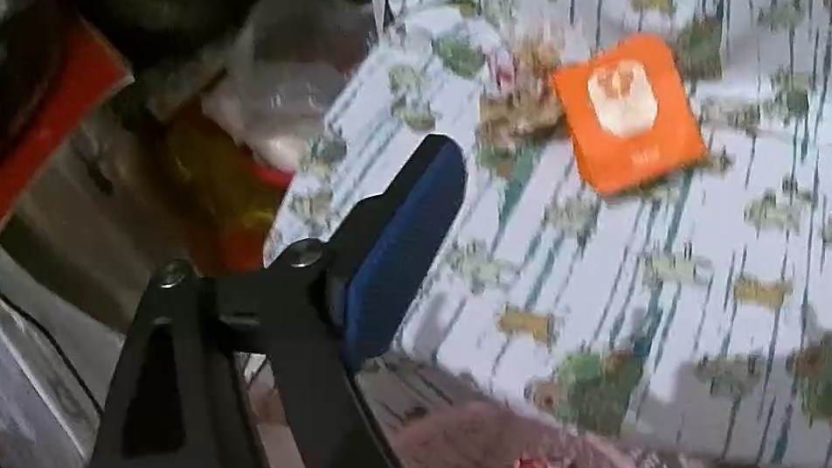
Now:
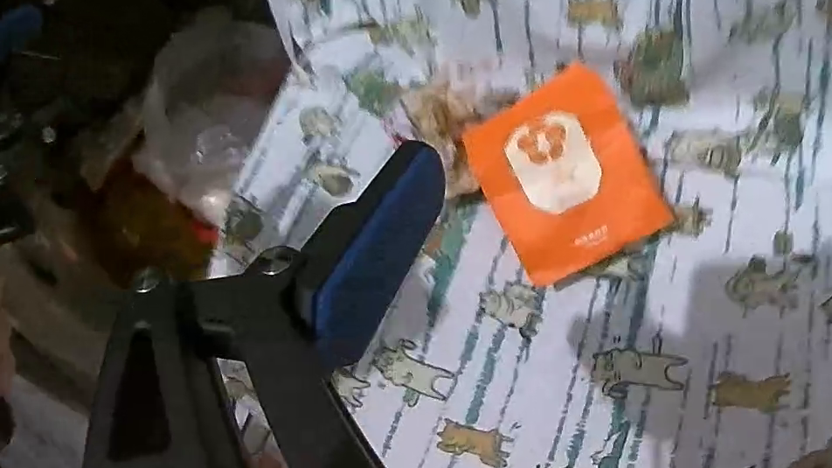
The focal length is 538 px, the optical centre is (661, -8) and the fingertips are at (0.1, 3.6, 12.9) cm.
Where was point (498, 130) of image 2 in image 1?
[582, 70]
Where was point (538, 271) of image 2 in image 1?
[601, 182]
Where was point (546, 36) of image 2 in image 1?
[613, 18]
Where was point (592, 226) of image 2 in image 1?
[647, 148]
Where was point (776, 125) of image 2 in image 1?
[788, 98]
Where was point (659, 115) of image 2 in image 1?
[697, 87]
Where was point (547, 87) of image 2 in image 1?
[619, 47]
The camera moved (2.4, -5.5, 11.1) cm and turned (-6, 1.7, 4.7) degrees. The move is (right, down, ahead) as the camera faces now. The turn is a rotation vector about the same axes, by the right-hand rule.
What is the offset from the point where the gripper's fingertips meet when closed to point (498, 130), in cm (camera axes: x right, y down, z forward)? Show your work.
Same point in image 1: (582, 70)
Lens distortion: small
With the camera's turn undone = (582, 70) rotated by (6, -1.7, -4.7) degrees = (571, 20)
Shift in y = 20 - 130 = -110 px
Pixels from centre = 20 - (-8) = 28 px
Depth = (focal length * move down - pixels from centre * move ahead) / shift = (538 * (-5.5) - 28 * 11.1) / (-110) = (-2959 - 310.8) / (-110) = -3269.8 / (-110) = 29.7 cm
Right of the camera ~ -9.5 cm
Down from the camera ~ 8.1 cm
From the fingertips = (right, down, depth) - fingertips = (-9.5, 8.1, 29.7) - (0.1, 3.6, 12.9) = (-9.6, 4.5, 16.8) cm
Between the fingers? no
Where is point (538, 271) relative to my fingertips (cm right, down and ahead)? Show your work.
Same point in image 1: (601, 182)
Lens distortion: too large to triangulate
Estimated depth ~ 26.1 cm
Right of the camera ~ -6.7 cm
Down from the camera ~ 15.3 cm
From the fingertips = (right, down, depth) - fingertips = (-6.7, 15.3, 26.1) - (0.1, 3.6, 12.9) = (-6.8, 11.7, 13.2) cm
Between the fingers? no
